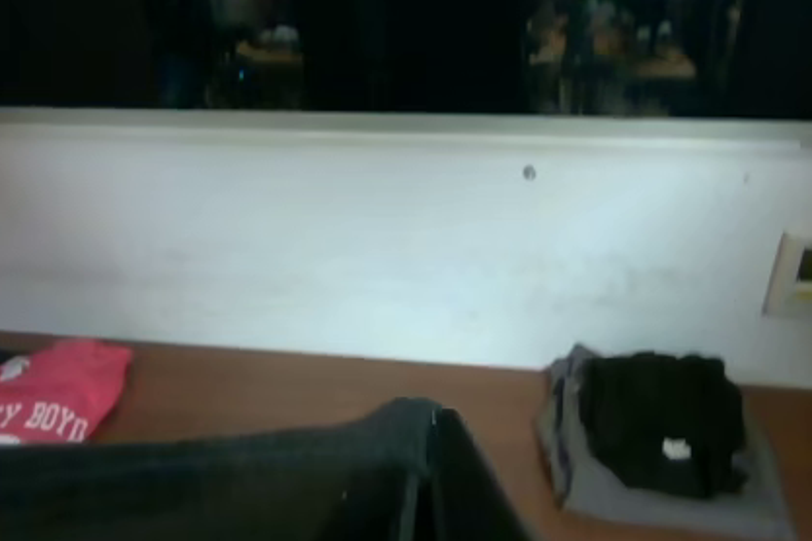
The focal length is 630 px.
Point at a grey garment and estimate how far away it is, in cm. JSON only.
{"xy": [748, 514], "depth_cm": 71.0}
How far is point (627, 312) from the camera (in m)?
0.909
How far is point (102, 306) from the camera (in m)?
1.035
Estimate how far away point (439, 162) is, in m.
0.842
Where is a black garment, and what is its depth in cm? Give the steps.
Position in the image: (657, 401)
Opposite edges: (585, 425), (742, 425)
Apparent size = 742 - 585 = 157 px
Actual size ≈ 19.4 cm
Depth = focal length * actual size / apparent size = 630 * 19.4 / 157 = 77.8 cm
